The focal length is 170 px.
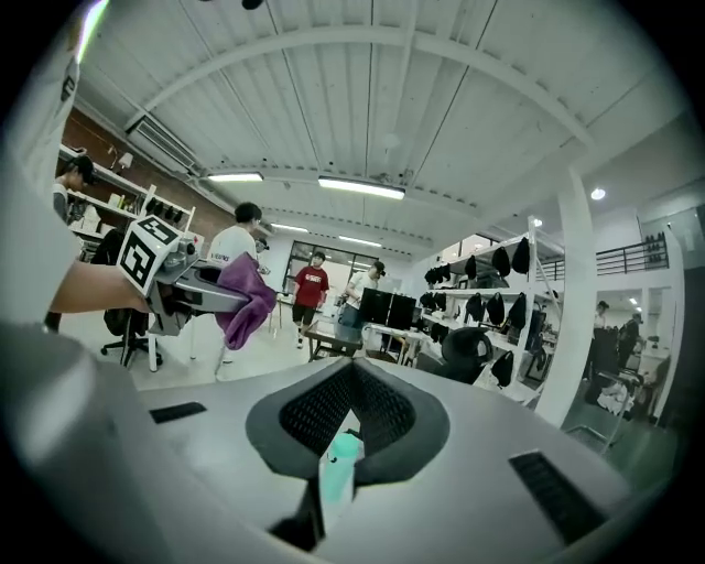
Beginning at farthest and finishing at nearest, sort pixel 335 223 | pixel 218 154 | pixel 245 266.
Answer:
pixel 335 223, pixel 218 154, pixel 245 266

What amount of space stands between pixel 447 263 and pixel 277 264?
17.116ft

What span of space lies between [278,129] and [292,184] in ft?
4.937

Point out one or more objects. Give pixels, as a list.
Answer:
- bottle (340,463)

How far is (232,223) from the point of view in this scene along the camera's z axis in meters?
4.805

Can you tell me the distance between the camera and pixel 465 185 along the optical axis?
6.536 feet

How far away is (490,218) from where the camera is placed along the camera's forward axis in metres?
2.098

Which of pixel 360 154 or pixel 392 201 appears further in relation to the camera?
pixel 392 201

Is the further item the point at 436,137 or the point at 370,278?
the point at 370,278

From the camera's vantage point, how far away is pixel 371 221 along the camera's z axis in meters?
4.291

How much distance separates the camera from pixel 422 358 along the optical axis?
124.2 centimetres

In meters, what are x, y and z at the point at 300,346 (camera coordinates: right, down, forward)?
(-0.974, 1.290, 2.816)

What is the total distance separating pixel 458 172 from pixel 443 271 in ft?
4.597

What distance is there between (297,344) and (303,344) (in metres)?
0.120

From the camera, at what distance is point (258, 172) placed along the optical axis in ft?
7.407

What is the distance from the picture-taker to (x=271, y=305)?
23.0cm

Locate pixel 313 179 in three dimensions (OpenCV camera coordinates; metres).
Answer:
(-0.673, -1.600, 2.512)

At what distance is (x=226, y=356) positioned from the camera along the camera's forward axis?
5.722 ft
